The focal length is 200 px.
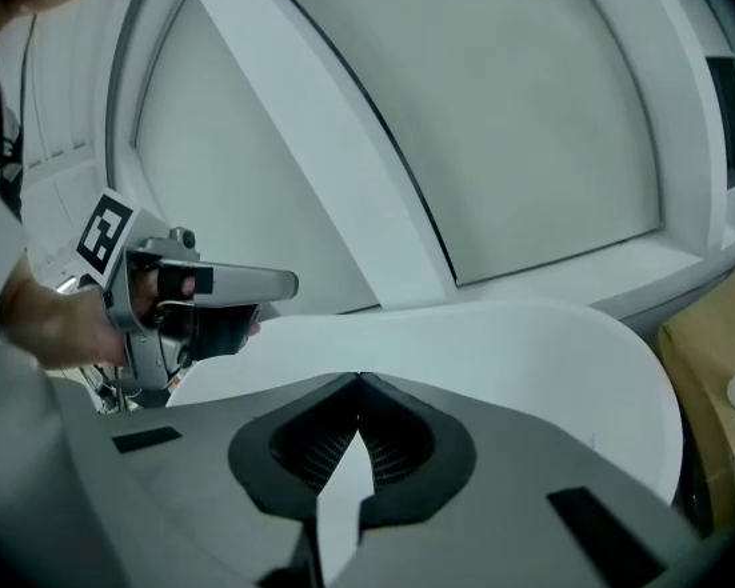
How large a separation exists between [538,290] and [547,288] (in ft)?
0.095

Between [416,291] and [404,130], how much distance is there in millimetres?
487

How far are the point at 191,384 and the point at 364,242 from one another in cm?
91.7

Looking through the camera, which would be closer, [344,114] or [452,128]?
[344,114]

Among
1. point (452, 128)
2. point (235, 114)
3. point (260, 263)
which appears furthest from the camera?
point (260, 263)

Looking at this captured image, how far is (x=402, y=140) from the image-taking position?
0.506m

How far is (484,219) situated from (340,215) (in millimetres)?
443

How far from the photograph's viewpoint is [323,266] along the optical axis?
0.870 meters

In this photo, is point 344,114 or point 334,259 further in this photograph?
point 334,259

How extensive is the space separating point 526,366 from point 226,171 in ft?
4.339

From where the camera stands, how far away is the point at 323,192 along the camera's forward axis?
50.6cm

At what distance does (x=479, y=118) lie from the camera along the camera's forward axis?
15.60 inches

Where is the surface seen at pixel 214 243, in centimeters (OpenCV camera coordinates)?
(-102.5, -32.6, 111.5)

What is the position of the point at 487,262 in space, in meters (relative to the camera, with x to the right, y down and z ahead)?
(0.412, -0.105, 0.630)

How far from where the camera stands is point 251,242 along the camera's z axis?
3.153 feet

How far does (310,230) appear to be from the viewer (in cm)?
78.8

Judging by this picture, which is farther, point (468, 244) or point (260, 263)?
point (260, 263)

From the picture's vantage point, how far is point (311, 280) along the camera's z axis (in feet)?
3.117

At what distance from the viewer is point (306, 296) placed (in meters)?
1.032

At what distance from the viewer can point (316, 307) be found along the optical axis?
104.6 centimetres

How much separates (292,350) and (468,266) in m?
0.667

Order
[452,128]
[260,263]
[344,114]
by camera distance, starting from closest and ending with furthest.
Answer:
[344,114]
[452,128]
[260,263]

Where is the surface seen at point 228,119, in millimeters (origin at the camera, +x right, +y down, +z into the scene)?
(-615, -770, 592)
